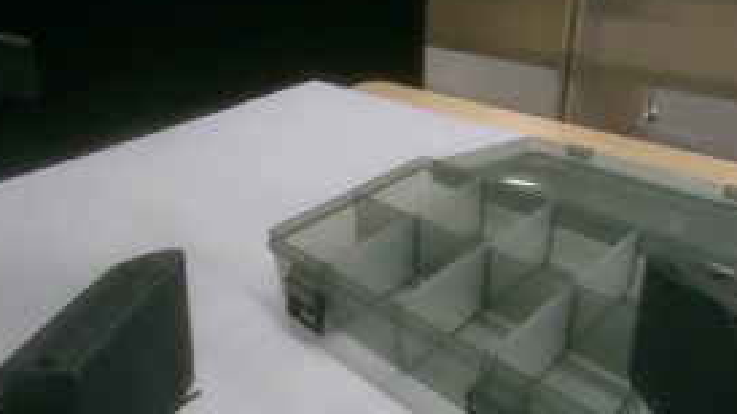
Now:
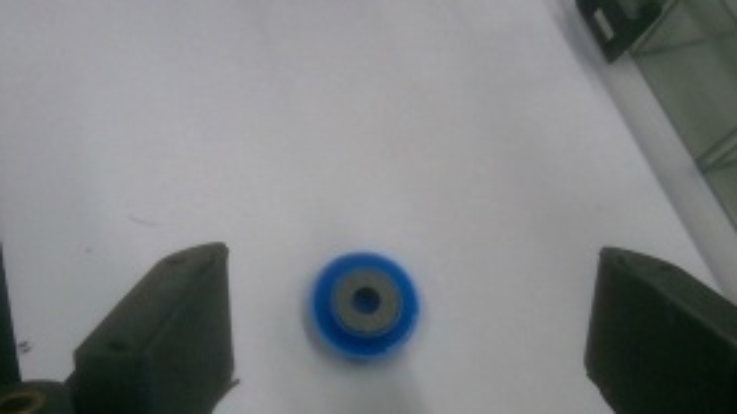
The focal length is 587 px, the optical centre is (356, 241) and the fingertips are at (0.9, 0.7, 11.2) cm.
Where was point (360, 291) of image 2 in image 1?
out of view
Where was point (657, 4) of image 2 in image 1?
[321, 293]
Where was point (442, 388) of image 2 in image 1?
out of view
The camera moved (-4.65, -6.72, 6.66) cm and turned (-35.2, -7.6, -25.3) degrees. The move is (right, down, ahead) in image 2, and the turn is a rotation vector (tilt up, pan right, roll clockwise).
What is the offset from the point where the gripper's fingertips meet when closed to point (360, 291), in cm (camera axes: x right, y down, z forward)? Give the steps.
Same point in image 1: out of view, so can't triangulate
Depth by eye: about 15.7 cm
Right of the camera = (x - centre x) * depth / focal length = (360 - 356) * 15.7 / 587 = 0.1 cm
Down from the camera = (y - centre y) * depth / focal length = (291 - 241) * 15.7 / 587 = 1.3 cm
From the fingertips = (right, down, depth) - fingertips = (0.1, 1.3, 15.7) - (0.9, 0.7, 11.2) = (-0.8, 0.6, 4.5) cm
If I closed now, would that point be between the fingertips? no
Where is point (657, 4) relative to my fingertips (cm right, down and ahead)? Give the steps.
Same point in image 1: (321, 293)
Lens distortion: small
Without the rotation = (321, 293) rotated by (35.2, 7.6, 25.3) degrees = (467, -92)
Shift in x = 467 - 657 = -190 px
Pixels from centre = 467 - 356 = 111 px
Depth = (focal length * move right - pixels from centre * move ahead) / shift = (587 * (-4.65) - 111 * 6.66) / (-190) = (-2729.55 - 739.26) / (-190) = -3468.81 / (-190) = 18.3 cm
Right of the camera: about 9.5 cm
Down from the camera: about -7.5 cm
From the fingertips = (right, down, depth) - fingertips = (9.5, -7.5, 18.3) - (0.9, 0.7, 11.2) = (8.6, -8.2, 7.1) cm
If I closed now, would that point be between the fingertips? no
